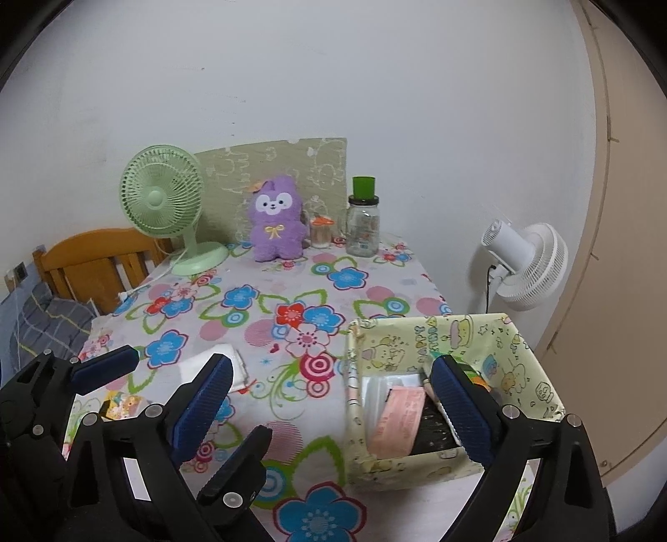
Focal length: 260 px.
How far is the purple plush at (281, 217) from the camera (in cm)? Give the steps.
Physical size ≈ 12.3 cm
Edge pixels: (250, 220), (300, 216)
Size in pixels = √((300 − 250)² + (220 − 216)²) = 50 px
Distance from the camera = focal length × physical size ÷ size in pixels = 260 × 12.3 ÷ 50 = 64.0 cm
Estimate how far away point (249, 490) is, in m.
0.068
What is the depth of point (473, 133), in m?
0.579
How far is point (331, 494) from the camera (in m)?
0.188
